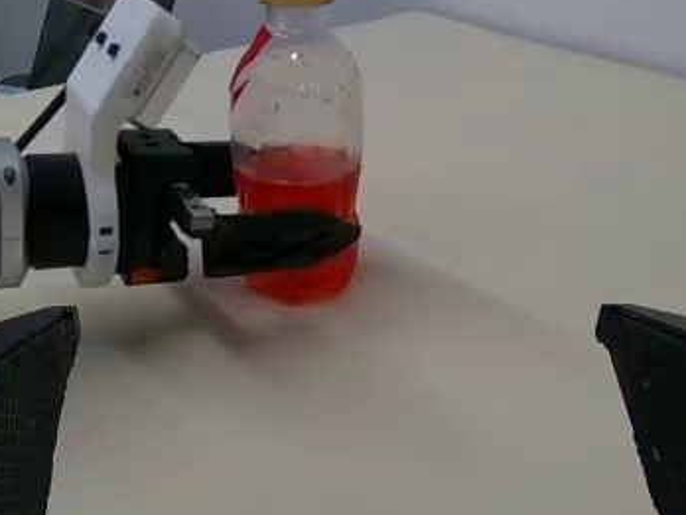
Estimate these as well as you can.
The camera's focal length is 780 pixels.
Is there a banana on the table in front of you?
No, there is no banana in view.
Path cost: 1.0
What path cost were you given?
A path cost of 1.0
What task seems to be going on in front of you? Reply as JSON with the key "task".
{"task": "a robot arm's gripper is grasping or holding a bottle of red liquid"}
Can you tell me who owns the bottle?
I can't tell from the photo who owns the bottle.
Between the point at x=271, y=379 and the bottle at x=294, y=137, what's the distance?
104 millimeters.
